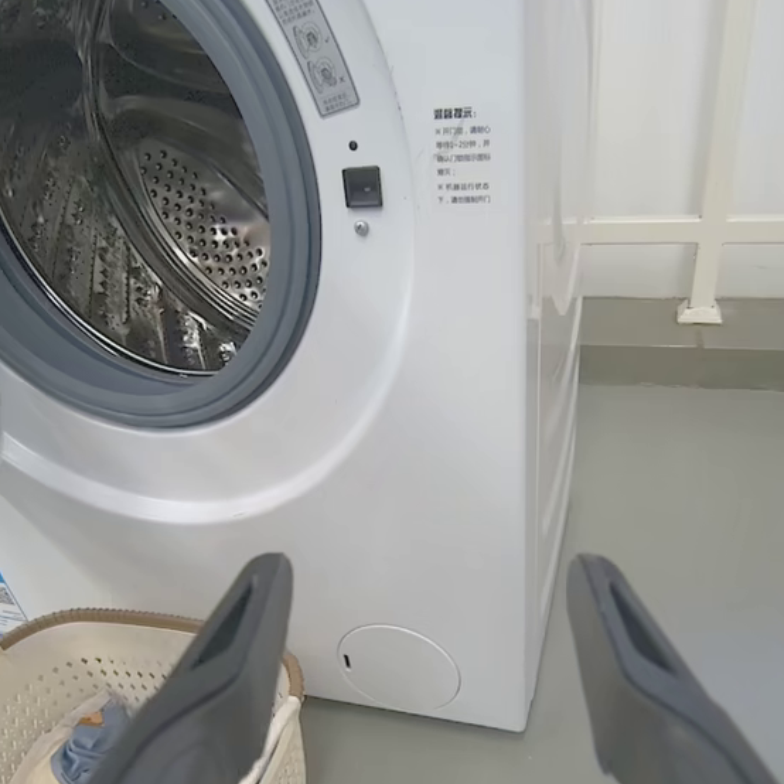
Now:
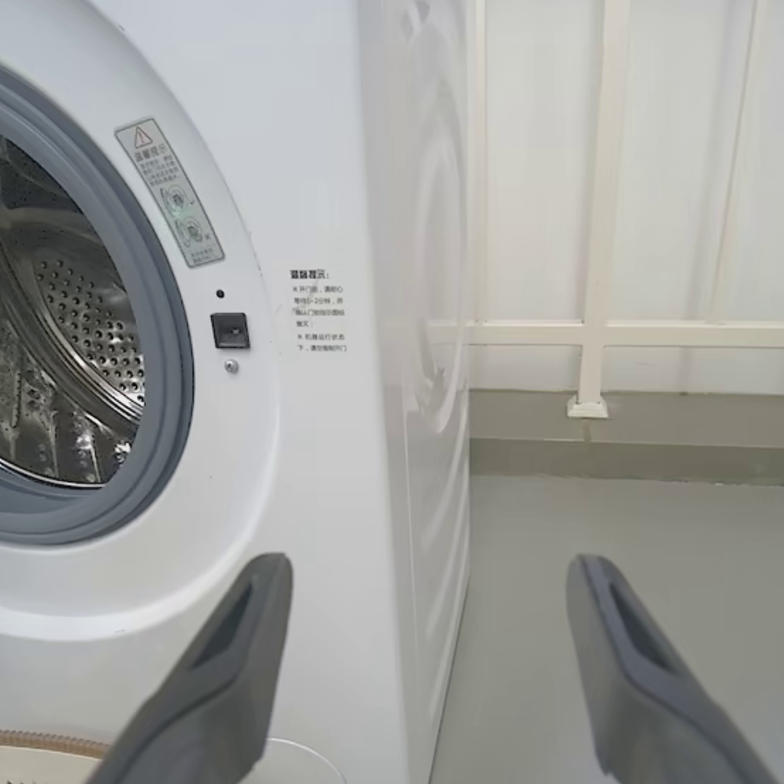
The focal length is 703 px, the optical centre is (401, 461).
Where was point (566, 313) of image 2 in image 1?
[682, 208]
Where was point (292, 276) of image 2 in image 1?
[435, 117]
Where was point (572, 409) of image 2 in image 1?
[683, 315]
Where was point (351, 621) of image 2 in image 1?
[478, 505]
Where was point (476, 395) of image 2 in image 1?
[584, 299]
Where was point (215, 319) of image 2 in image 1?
[347, 174]
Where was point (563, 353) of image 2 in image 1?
[676, 252]
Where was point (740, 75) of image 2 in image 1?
out of view
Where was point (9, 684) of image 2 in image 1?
[133, 566]
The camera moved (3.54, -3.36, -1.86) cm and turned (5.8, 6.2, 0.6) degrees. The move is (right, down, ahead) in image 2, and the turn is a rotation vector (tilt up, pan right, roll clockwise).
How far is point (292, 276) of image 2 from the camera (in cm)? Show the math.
Match in image 1: (435, 117)
Lens distortion: small
With the camera's turn undone = (435, 117) rotated by (-5.8, -6.2, -0.6) degrees = (356, 201)
Shift in y = 201 - 276 = -75 px
Pixels from centre = 201 - 461 = -260 px
Depth = (focal length * move down - pixels from centre * move ahead) / shift = (703 * (-3.36) - (-260) * (-1.86)) / (-75) = (-2362.08 - 483.6) / (-75) = -2845.68 / (-75) = 37.9 cm
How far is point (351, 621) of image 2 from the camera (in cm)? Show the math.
Match in image 1: (478, 505)
Lens distortion: small
With the camera's turn undone = (478, 505) rotated by (-5.8, -6.2, -0.6) degrees = (403, 576)
Shift in x = 403 - 351 = 52 px
Pixels from centre = 403 - 401 = 2 px
Depth = (focal length * move right - pixels from centre * move ahead) / shift = (703 * 3.54 - 2 * (-1.86)) / 52 = (2488.62 - (-3.72)) / 52 = 2492.34 / 52 = 47.9 cm
